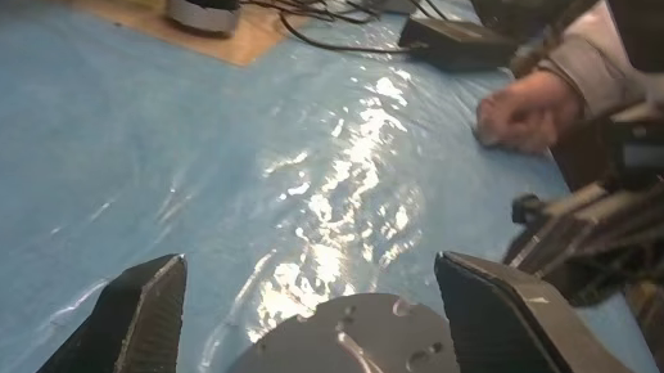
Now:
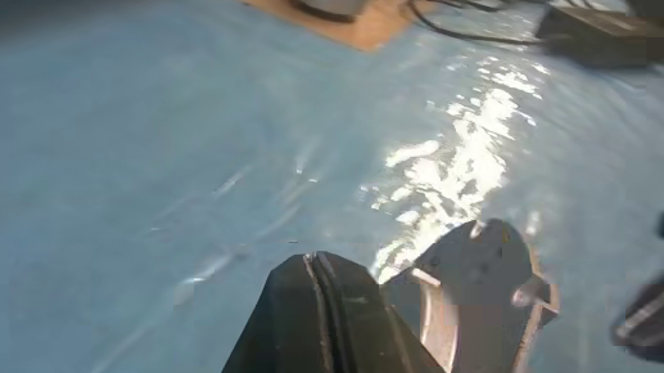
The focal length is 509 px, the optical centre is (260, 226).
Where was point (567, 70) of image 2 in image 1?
[426, 74]
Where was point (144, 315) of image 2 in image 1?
[5, 358]
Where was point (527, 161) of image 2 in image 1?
[395, 161]
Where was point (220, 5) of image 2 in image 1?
[90, 26]
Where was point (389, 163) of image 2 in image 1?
[266, 174]
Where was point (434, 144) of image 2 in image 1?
[309, 152]
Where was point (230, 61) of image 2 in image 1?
[101, 82]
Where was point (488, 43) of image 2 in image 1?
[356, 53]
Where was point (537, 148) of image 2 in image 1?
[404, 148]
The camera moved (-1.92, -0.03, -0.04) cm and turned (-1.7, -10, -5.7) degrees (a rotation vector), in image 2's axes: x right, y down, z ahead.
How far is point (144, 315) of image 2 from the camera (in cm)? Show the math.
In image 1: (5, 358)
Lens distortion: small
Corrected for the turn = (5, 358) rotated by (1.7, 10, 5.7) degrees = (99, 314)
Shift in x = 99 - 144 = -45 px
Pixels from centre = 99 - 260 = -161 px
Depth = (focal length * move right - pixels from centre * move ahead) / shift = (509 * (-1.92) - (-161) * (-0.04)) / (-45) = (-977.28 - 6.44) / (-45) = -983.72 / (-45) = 21.9 cm
